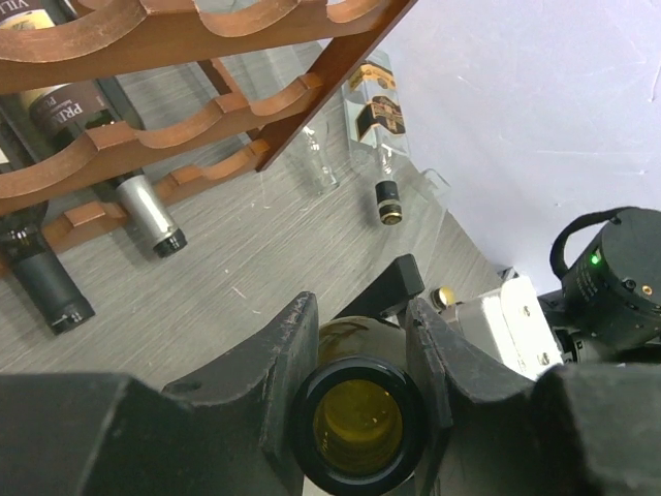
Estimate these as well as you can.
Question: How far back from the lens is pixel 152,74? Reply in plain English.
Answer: The range from the camera to pixel 152,74 is 49.7 centimeters.

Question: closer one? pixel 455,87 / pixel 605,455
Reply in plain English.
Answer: Looking at pixel 455,87 and pixel 605,455, what sits nearer the lens is pixel 605,455.

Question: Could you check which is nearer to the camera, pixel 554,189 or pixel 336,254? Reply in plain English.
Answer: Between pixel 554,189 and pixel 336,254, the one closer to the camera is pixel 336,254.

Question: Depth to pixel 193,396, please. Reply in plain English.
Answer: From the lens, pixel 193,396 is about 6.8 centimeters away.

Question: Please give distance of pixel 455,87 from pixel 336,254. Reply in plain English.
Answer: A string stretched from pixel 455,87 to pixel 336,254 would measure 31.6 centimeters.

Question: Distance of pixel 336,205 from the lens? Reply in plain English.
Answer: Pixel 336,205 is at a depth of 57.5 centimeters.

